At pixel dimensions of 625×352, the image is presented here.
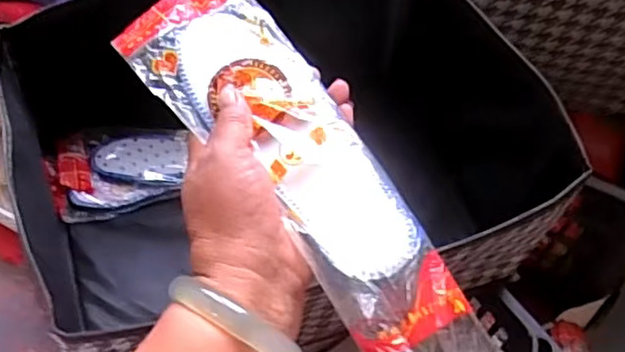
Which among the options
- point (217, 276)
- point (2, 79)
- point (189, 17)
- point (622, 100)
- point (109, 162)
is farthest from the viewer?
point (622, 100)

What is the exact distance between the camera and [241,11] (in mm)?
389

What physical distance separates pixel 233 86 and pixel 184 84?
2.9 centimetres

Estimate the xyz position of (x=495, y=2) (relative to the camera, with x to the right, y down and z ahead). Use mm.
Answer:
(187, -177, 676)

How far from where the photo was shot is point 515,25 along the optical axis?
0.69 meters

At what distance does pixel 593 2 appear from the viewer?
0.65 meters

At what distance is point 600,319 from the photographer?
0.88m

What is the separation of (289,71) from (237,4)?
5.9 centimetres

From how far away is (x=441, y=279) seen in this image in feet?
1.04

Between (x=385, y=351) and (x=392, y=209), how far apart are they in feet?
0.26

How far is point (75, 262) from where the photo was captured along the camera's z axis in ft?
1.95

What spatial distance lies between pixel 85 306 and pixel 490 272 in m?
0.38

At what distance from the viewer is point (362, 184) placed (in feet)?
1.13

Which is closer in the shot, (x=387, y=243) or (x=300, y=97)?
(x=387, y=243)

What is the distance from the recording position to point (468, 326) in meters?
0.31

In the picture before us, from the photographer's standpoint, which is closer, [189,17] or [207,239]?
[207,239]

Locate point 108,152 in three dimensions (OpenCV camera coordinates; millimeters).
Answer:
(-214, -25, 656)

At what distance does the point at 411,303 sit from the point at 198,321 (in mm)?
100

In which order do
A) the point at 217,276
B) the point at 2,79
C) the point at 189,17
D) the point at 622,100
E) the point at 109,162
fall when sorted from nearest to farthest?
1. the point at 217,276
2. the point at 189,17
3. the point at 2,79
4. the point at 109,162
5. the point at 622,100

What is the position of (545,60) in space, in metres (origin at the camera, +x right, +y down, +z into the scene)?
(0.252, -0.125, 0.716)

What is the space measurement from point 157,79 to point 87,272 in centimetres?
30.1

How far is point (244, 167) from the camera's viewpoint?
1.034ft

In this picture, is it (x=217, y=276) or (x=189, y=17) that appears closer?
(x=217, y=276)
